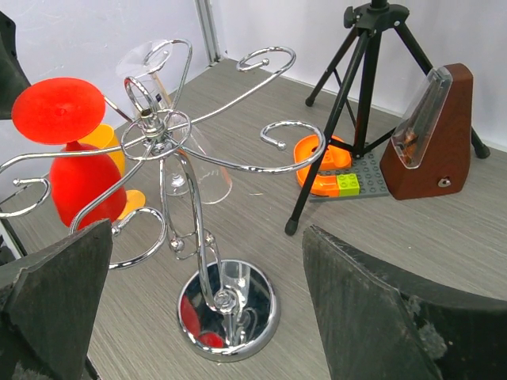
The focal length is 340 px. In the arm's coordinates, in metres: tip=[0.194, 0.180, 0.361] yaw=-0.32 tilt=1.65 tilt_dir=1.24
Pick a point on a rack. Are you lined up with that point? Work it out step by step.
Rack: at (229, 312)
Spot straight below the gripper: below the image
Gap right in the image ≈ -0.042 m
Gap up in the image ≈ 0.115 m
Image right, in the arm's axes = (cos(yaw), sin(yaw)) = (cos(-0.32), sin(-0.32)) = (0.949, -0.315)
Image up, in the arm's axes = (-sin(yaw), cos(yaw)) = (0.315, 0.949)
Move = gap right × image right + gap up × image up = -0.042 × (0.949, -0.315) + 0.115 × (0.315, 0.949) = (-0.004, 0.122) m
Goal = tip + move = (0.194, 0.180) + (-0.004, 0.122) = (0.190, 0.302) m
Distance to move = √((-0.004)² + 0.122²) = 0.122 m
Lined up (within 0.02 m)? 0.122 ≥ 0.02, so no
